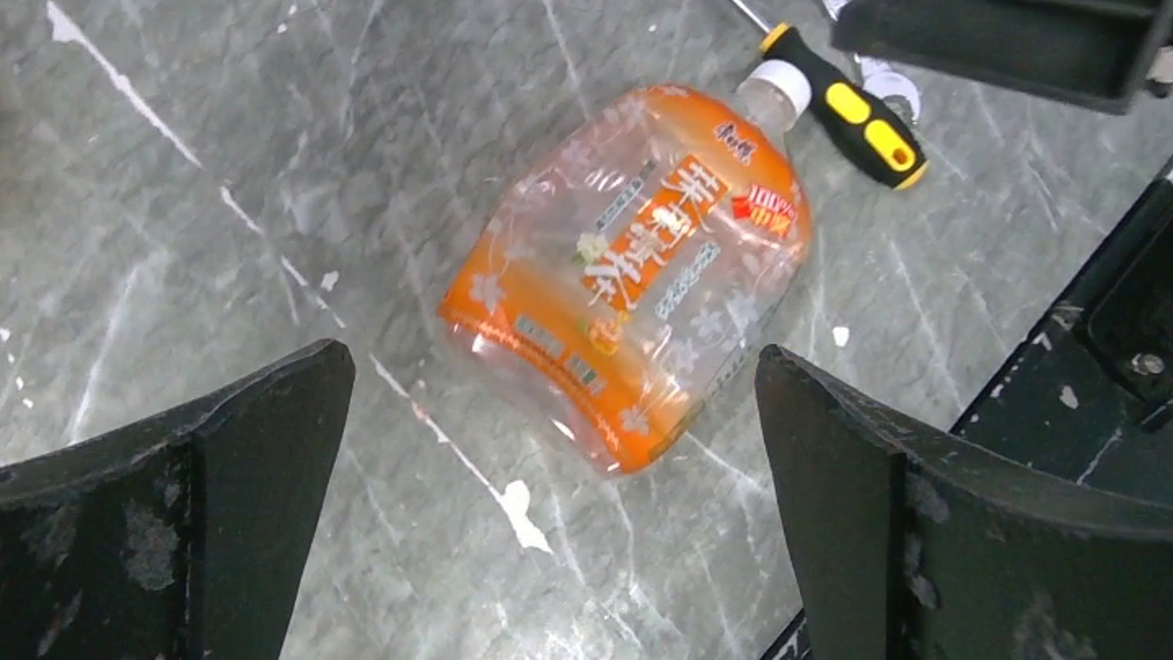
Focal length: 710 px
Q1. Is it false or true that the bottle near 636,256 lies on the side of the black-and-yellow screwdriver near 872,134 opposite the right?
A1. True

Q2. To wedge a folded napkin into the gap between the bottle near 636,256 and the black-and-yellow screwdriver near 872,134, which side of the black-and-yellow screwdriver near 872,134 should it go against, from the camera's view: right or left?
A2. Left

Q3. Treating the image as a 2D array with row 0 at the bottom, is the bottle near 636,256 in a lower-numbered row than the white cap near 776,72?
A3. Yes

